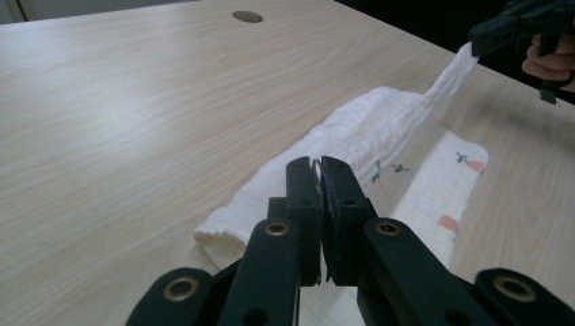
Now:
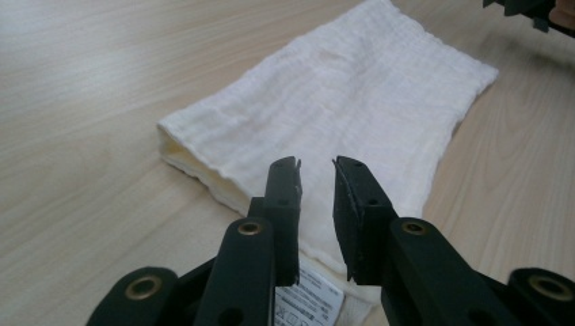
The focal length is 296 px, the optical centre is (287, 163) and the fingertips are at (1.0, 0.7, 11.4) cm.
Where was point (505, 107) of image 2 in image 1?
[521, 194]
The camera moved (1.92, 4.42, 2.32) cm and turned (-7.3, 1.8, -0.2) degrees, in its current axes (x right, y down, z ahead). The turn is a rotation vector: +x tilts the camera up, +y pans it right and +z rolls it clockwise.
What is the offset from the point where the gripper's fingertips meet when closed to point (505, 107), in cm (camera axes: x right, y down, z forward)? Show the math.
In image 1: (521, 194)
Lens distortion: small
Without the rotation = (521, 194) rotated by (7.3, -1.8, 0.2) degrees = (505, 157)
Parallax in y = 157 − 107 = 50 px
Pixels from centre = 157 − 163 = -6 px
Depth = (focal length × move down − pixels from centre × move ahead) / parallax = (296 × 4.42 − (-6) × 2.32) / 50 = (1308.32 − (-13.92)) / 50 = 1322.24 / 50 = 26.4 cm
Right of the camera ≈ 19.7 cm
Down from the camera ≈ -5.0 cm
From the fingertips = (right, down, depth) − fingertips = (19.7, -5.0, 26.4) − (1.0, 0.7, 11.4) = (18.7, -5.7, 15.0) cm
Between the fingers? no
